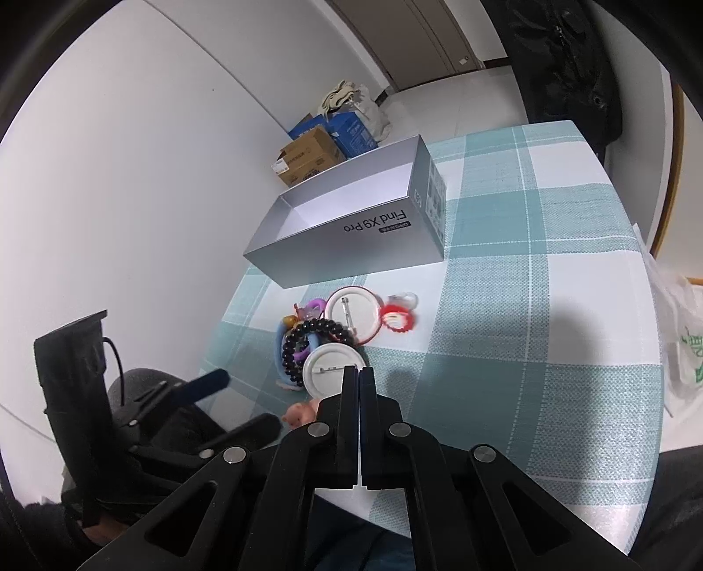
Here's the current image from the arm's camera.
The small table at (549, 246) is at a depth of 15 centimetres.
The spot at (377, 474) appears at a camera distance of 6 centimetres.
The image puts the empty grey box at (351, 229) at a depth of 19 centimetres.
Measured from the camera, the spot at (365, 216) is 17 centimetres away.
The depth offset of the spot at (314, 189) relative to the spot at (288, 398) is 7 centimetres.
Between the spot at (201, 174) and the spot at (574, 214), the more distant from the lens is the spot at (201, 174).
The spot at (344, 490) is at a depth of 14 centimetres.
